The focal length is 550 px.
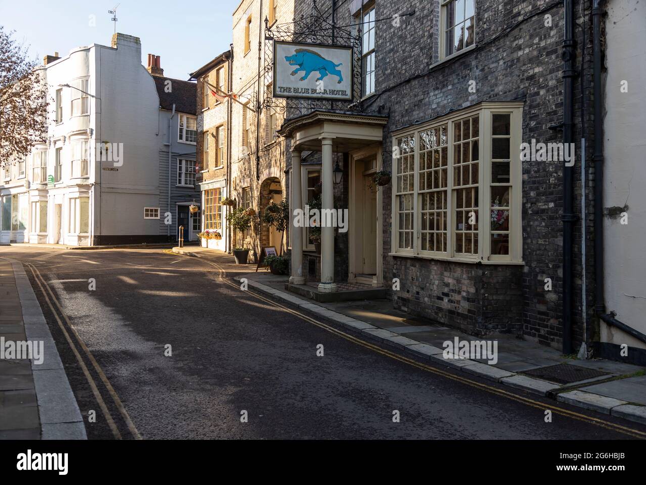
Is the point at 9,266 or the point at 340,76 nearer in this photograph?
the point at 340,76

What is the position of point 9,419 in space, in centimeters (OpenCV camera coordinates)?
(-278, 157, 485)

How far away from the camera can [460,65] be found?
10.1 m

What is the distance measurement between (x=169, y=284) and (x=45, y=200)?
100 ft

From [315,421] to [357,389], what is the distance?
1.18 meters

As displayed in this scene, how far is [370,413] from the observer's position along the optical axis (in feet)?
17.6

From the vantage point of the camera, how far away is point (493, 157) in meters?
8.93

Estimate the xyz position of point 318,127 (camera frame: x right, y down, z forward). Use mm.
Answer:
(-109, -2739, 13000)

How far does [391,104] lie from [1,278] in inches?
479

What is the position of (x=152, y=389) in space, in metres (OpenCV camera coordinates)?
(-1.87, 1.61, 6.01)

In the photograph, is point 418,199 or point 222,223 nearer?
point 418,199

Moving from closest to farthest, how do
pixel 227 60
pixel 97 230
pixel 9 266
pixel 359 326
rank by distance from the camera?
pixel 359 326
pixel 9 266
pixel 227 60
pixel 97 230

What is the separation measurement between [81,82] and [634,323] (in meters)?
36.3

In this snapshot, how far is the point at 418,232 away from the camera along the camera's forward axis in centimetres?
1082

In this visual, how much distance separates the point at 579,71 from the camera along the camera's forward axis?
7.68m

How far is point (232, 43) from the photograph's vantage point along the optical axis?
27153 mm

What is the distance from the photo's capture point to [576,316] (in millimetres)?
7671

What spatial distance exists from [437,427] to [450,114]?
6.16m

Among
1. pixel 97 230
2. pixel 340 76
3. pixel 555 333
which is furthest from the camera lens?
pixel 97 230

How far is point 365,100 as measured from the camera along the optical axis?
45.7 ft

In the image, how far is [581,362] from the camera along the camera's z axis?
24.0 feet

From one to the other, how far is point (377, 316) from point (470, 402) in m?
4.99

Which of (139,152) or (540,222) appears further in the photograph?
(139,152)
